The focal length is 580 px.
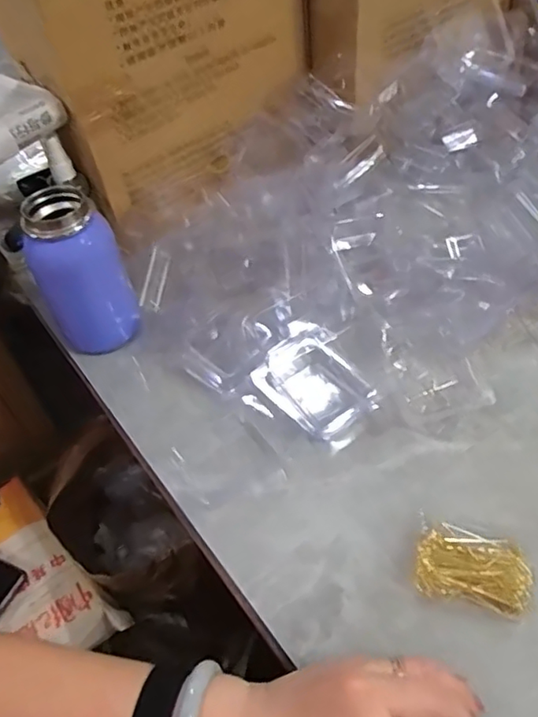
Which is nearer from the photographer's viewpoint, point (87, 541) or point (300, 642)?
point (300, 642)

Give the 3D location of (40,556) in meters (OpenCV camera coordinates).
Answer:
(-0.286, 0.249, 0.724)

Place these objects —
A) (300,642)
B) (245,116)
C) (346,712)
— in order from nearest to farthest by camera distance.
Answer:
1. (346,712)
2. (300,642)
3. (245,116)

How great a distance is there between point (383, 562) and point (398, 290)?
257 millimetres

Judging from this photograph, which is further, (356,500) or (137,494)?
(137,494)

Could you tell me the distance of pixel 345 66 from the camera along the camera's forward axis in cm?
63.5

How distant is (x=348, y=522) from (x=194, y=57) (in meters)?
0.467

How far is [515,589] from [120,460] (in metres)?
0.560

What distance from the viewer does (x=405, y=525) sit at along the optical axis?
1.373 ft

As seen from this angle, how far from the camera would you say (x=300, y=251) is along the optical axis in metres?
0.565

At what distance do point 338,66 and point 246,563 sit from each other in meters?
0.524

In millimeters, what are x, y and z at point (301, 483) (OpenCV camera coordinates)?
(25, 98, 451)

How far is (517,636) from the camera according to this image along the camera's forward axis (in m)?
0.359

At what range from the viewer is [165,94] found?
0.582m

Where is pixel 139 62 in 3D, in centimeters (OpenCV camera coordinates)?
(-12.0, -27.4, 54.2)

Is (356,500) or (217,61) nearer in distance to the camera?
(356,500)

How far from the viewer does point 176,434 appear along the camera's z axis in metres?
0.478

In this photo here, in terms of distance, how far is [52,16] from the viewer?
488 millimetres

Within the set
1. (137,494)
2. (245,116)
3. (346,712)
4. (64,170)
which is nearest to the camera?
(346,712)

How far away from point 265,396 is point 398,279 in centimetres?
18.0

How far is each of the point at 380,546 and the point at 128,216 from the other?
427 millimetres

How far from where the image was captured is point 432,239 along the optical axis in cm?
56.1

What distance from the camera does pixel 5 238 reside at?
69.3 centimetres
